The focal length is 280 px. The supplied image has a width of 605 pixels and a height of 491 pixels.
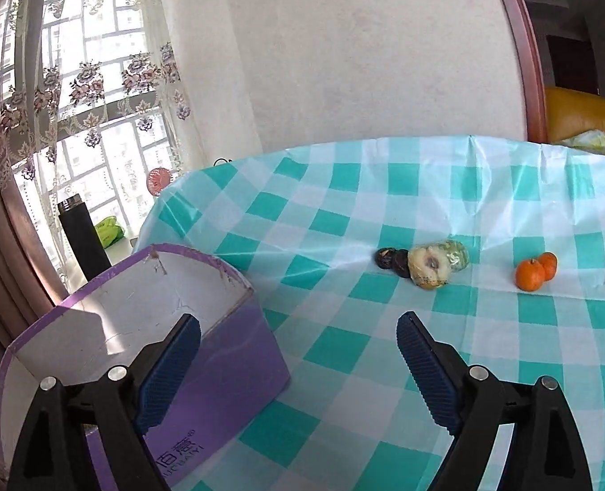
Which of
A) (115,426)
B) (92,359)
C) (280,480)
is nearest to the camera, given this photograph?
(115,426)

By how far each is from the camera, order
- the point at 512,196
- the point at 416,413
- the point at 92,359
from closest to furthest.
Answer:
the point at 416,413 → the point at 92,359 → the point at 512,196

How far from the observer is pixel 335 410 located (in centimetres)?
21.8

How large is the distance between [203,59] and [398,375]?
3.574 ft

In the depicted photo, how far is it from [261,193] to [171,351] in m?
0.435

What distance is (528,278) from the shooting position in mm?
258

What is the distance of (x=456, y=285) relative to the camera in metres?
0.325

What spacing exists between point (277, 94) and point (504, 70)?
746 mm

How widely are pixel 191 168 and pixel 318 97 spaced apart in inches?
24.42

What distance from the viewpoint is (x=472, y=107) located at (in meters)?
0.599

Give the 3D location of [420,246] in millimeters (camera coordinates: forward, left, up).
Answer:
(341, -156, -2)

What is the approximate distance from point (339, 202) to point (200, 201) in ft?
0.800

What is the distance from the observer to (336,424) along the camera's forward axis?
8.04 inches

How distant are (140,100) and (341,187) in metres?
0.929

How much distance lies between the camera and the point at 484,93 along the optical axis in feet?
1.812

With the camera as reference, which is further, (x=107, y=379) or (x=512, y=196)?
(x=512, y=196)

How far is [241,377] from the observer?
0.201 meters

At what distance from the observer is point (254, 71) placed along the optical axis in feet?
2.507

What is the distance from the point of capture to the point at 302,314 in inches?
13.83

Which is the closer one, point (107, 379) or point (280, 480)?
point (107, 379)

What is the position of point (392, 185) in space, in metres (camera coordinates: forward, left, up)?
(0.459, -0.159, 0.106)

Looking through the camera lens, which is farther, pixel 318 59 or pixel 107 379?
pixel 318 59

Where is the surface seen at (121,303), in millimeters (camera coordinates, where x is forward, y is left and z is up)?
(336, 267, -87)
